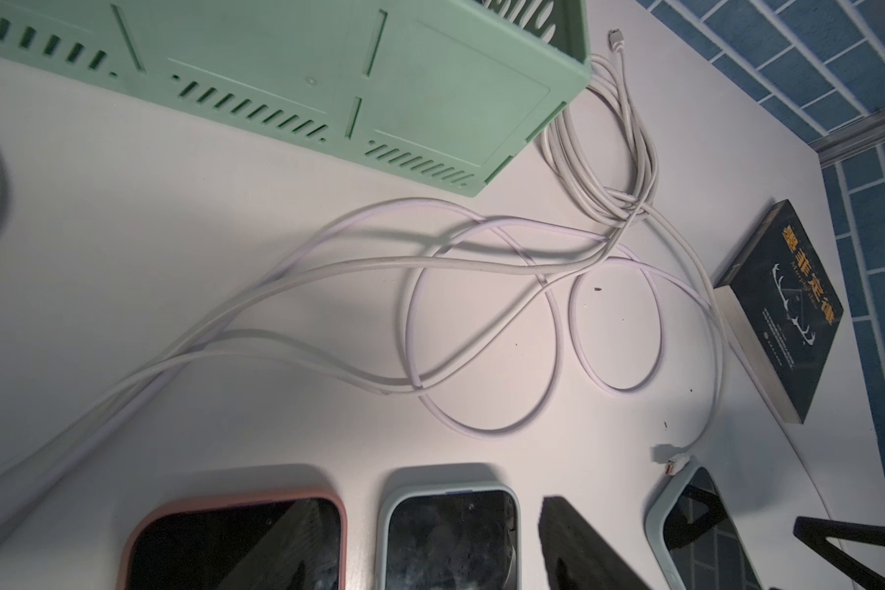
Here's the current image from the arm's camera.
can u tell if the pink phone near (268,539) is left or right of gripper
Left.

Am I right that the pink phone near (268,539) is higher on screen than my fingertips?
No.

